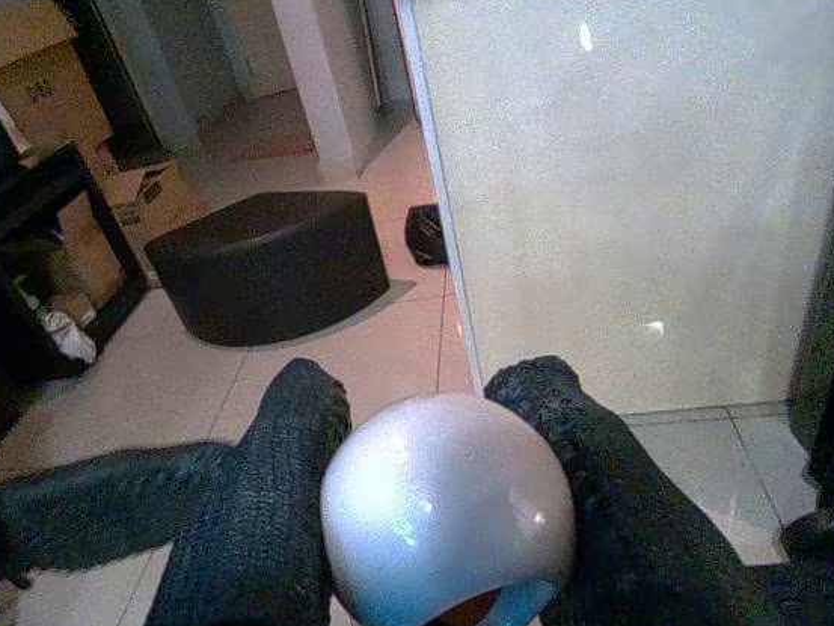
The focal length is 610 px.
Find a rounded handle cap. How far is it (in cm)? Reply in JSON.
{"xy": [447, 516], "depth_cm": 6.2}
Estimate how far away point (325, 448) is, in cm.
7.6
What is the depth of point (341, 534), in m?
0.065
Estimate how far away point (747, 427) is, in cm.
102.2
